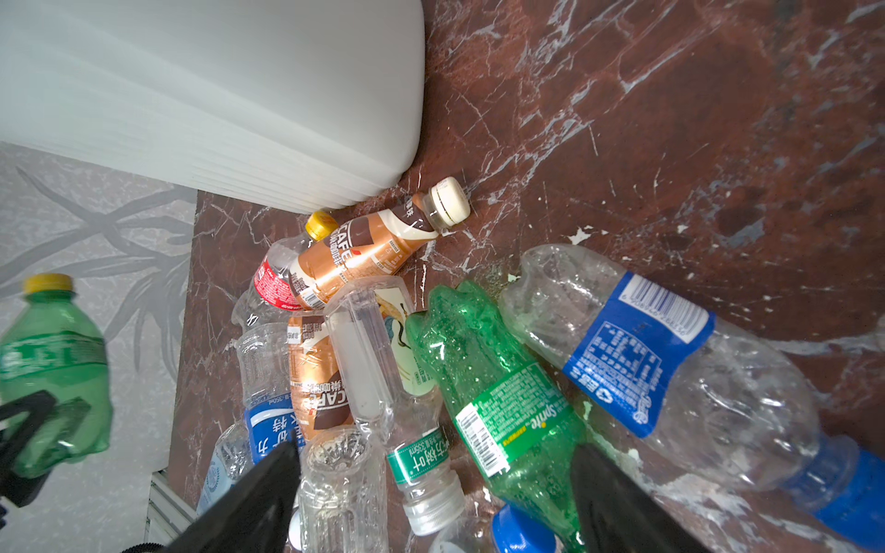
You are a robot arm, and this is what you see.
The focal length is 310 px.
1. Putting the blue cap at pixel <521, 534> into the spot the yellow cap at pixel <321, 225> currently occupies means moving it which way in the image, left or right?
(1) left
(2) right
1
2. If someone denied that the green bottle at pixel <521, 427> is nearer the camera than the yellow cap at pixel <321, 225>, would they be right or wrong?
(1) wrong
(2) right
1
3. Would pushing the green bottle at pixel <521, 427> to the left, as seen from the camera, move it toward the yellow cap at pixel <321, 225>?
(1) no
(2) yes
2
